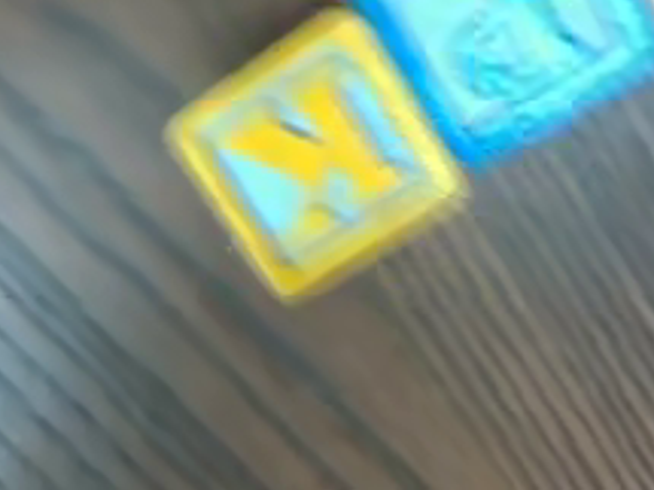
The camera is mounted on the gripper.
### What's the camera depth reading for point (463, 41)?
Approximately 13.0 centimeters.

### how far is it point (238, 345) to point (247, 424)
Approximately 1.5 centimeters.

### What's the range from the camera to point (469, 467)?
Approximately 17.8 centimeters.

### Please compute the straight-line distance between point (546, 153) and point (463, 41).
Approximately 4.0 centimeters.

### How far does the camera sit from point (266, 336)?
Approximately 17.1 centimeters.

